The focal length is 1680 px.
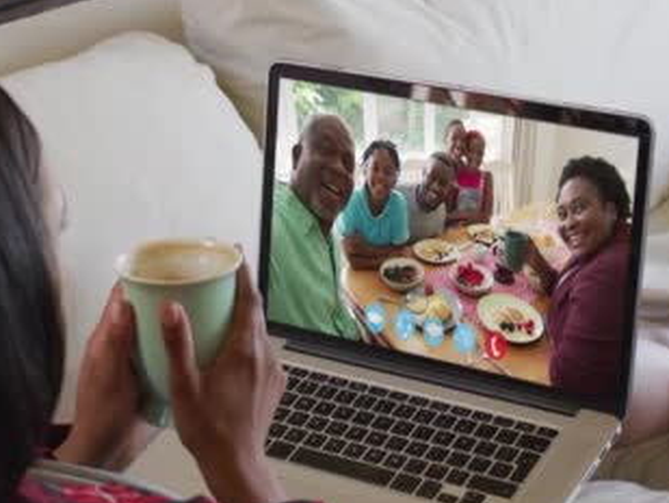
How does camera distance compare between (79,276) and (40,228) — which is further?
(79,276)

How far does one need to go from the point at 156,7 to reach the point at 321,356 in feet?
2.11

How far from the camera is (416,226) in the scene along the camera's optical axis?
1.33m

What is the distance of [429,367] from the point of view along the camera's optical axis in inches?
53.7

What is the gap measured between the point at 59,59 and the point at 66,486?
2.94ft

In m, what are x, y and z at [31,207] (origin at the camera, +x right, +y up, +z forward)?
(-0.15, 0.02, 0.84)

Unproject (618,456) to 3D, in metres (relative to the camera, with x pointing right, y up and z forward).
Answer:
(0.26, -0.19, 1.57)

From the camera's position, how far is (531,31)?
1954 millimetres

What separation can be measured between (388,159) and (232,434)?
40cm

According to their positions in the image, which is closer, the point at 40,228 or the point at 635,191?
the point at 40,228

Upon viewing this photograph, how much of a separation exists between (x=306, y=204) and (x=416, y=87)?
0.45ft

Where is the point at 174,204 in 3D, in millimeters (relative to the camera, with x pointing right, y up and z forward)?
(-145, 42, 1521)

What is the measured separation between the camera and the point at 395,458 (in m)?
1.26

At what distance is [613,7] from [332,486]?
1.05 meters

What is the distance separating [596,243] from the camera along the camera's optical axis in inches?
50.0

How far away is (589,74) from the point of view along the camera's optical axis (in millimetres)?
2017

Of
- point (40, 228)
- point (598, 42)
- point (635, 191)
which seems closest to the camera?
point (40, 228)

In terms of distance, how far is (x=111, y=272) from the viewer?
1.45 metres

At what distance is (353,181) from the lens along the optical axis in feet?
4.45

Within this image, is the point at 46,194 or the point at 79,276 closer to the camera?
the point at 46,194

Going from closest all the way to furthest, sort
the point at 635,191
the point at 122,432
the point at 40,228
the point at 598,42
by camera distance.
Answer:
the point at 40,228
the point at 122,432
the point at 635,191
the point at 598,42

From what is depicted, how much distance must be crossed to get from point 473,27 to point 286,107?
1.82 ft

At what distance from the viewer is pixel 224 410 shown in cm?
99
